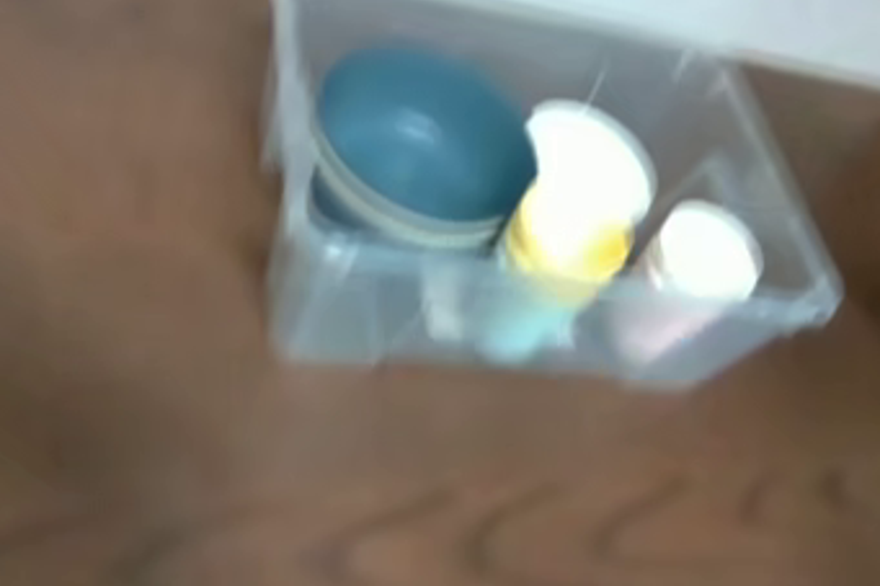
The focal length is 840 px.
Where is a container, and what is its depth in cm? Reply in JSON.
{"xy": [372, 298], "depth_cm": 49.2}
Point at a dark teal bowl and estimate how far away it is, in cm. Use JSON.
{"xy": [424, 140], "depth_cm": 64.6}
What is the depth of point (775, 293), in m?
0.61
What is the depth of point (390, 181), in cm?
62.3
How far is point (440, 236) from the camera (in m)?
0.54
